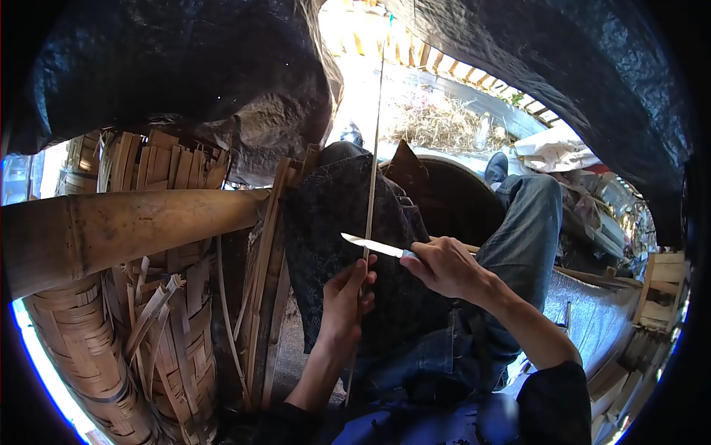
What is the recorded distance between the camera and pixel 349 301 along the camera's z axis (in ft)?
0.90

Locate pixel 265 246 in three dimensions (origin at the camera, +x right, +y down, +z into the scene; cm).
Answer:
(-18.9, 7.2, 47.4)

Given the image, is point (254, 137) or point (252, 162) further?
point (252, 162)

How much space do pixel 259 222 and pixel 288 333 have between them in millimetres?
292

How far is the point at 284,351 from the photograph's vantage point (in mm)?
508

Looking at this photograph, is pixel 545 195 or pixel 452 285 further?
pixel 545 195

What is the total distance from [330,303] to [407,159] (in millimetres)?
430

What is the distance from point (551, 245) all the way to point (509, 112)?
2.769 feet

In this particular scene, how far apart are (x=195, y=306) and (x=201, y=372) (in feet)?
0.71

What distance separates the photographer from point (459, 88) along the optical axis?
0.86 meters

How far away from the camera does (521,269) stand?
0.32 m

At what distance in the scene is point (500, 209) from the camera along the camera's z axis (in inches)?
22.79

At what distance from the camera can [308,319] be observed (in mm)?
368

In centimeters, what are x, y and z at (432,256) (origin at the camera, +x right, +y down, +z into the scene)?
(11.1, 6.0, 29.3)

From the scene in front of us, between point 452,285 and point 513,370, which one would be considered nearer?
point 452,285

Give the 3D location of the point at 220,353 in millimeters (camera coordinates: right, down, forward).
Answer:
(-423, 454, 544)

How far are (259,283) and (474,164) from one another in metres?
0.94

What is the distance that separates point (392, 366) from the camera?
282 mm

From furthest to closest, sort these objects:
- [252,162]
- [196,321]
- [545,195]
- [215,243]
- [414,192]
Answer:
[252,162] → [414,192] → [215,243] → [196,321] → [545,195]

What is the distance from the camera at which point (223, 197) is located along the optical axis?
1.081 ft

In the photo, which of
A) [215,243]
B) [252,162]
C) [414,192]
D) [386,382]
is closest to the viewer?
[386,382]

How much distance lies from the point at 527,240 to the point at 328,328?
0.38m

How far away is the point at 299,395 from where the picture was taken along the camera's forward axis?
9.83 inches
